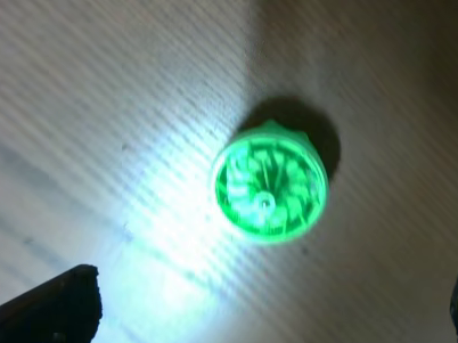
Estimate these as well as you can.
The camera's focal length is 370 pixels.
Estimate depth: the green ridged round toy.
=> 15.8 centimetres.
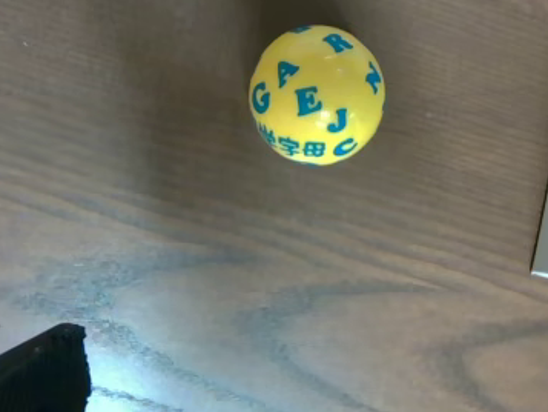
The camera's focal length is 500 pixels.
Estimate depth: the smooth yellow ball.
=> 21.3 centimetres.
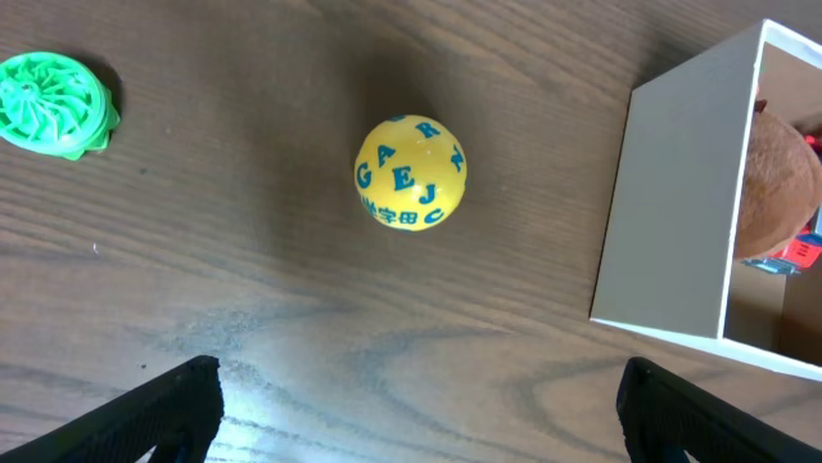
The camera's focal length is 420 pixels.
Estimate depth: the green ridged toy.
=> 21.1 centimetres.
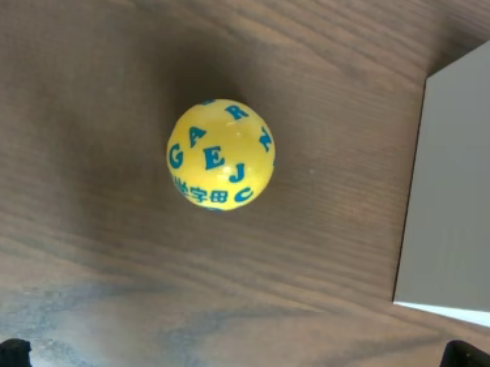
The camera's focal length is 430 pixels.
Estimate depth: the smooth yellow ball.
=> 22.9 centimetres.
